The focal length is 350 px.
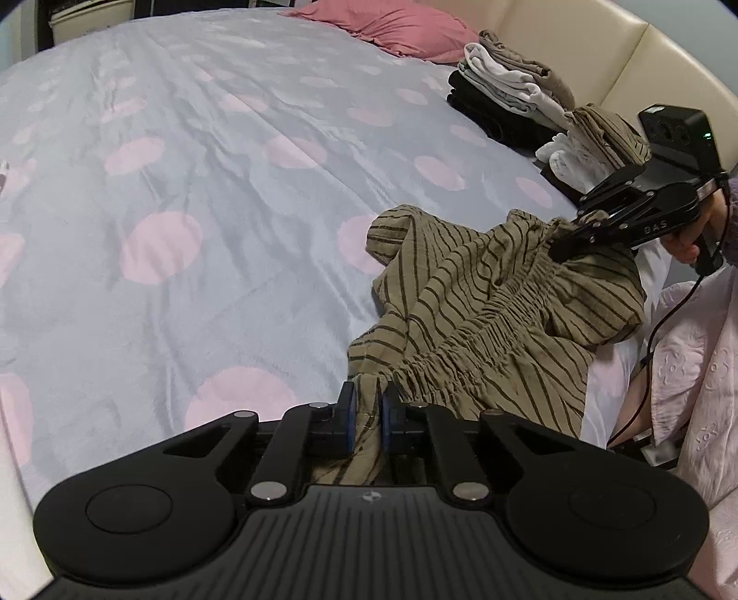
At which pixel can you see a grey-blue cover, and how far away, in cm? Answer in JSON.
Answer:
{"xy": [207, 161], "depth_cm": 28.9}

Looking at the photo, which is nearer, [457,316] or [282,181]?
[457,316]

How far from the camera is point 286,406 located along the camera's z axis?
0.618 ft

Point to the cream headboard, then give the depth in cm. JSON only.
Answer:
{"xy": [599, 55], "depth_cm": 69.3}

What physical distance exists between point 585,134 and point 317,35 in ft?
2.603

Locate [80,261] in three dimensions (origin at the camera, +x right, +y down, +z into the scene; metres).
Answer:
(-0.221, -0.035, 0.192)

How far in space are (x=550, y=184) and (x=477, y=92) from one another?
21.6cm

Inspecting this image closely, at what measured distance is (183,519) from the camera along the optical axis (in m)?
0.046

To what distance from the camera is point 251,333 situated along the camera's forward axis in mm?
207

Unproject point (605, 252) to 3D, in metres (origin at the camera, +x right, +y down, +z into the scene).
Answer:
(0.195, -0.046, 0.235)

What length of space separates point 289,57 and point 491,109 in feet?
1.369

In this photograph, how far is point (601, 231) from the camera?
0.737ft

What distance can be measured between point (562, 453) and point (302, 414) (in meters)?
0.072

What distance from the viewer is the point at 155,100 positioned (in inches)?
13.71

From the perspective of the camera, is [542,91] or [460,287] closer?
[460,287]

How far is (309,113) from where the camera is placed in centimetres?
40.2

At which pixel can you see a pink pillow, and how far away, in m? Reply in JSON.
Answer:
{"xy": [396, 27], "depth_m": 0.792}

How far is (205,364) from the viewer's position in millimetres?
186

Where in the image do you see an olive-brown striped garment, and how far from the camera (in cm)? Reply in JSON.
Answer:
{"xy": [485, 300], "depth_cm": 23.1}

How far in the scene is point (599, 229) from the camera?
0.225 metres

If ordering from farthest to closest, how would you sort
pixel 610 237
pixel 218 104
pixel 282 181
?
1. pixel 218 104
2. pixel 282 181
3. pixel 610 237
